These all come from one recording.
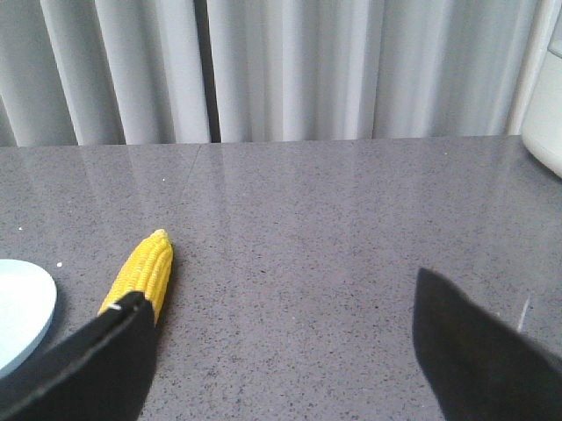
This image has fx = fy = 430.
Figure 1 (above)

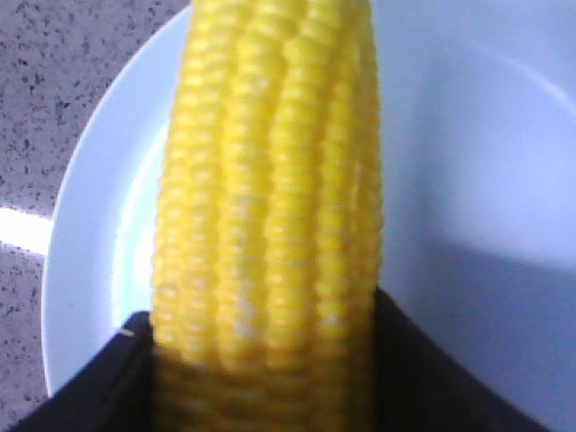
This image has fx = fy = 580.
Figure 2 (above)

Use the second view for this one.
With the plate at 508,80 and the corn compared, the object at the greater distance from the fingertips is the plate.
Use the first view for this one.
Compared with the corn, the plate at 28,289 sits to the left in the photo.
